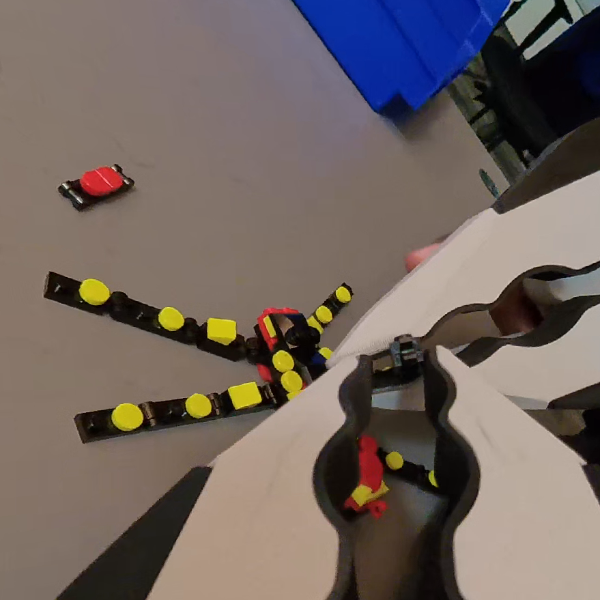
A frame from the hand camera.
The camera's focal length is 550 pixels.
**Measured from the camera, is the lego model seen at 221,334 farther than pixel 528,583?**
Yes

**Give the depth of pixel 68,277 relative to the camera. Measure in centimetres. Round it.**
19

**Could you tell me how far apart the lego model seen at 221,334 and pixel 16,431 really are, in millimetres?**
71

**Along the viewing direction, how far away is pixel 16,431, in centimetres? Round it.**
15

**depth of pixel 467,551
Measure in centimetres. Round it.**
7

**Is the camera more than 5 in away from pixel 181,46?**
Yes

